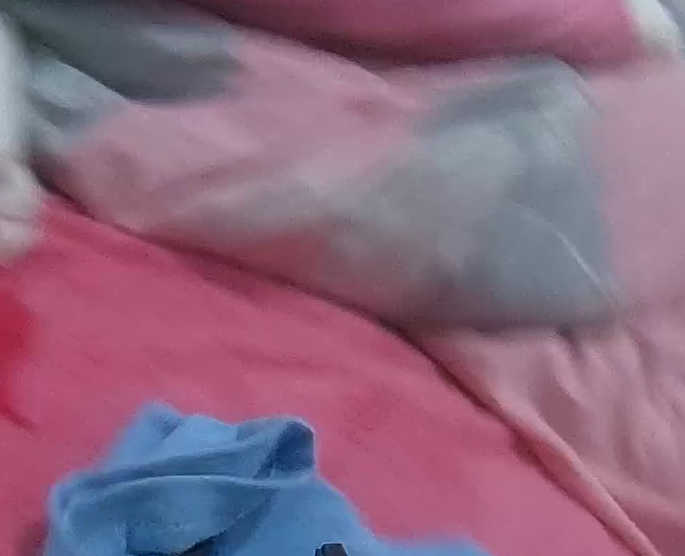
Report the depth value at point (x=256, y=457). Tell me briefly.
I'd say 161mm.
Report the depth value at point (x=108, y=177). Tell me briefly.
I'd say 283mm.
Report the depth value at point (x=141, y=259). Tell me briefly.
I'd say 271mm.
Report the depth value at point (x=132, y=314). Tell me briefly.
I'd say 234mm.
